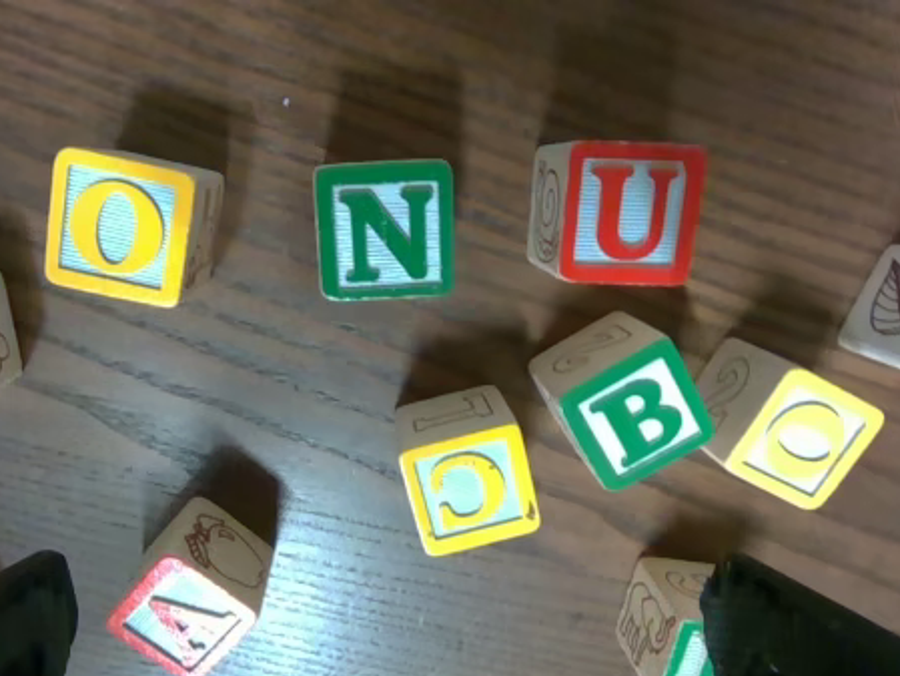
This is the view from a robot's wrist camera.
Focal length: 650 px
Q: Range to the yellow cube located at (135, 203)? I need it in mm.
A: approx. 138 millimeters
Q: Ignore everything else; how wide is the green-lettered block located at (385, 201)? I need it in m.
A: approx. 0.029 meters
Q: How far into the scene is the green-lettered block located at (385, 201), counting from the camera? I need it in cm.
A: approx. 13.9 centimeters
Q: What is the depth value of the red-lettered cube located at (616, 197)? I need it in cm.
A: approx. 14.0 centimeters
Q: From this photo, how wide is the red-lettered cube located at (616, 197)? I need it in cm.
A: approx. 3.7 centimeters
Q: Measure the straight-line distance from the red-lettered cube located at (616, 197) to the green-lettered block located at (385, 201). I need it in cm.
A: approx. 5.0 centimeters
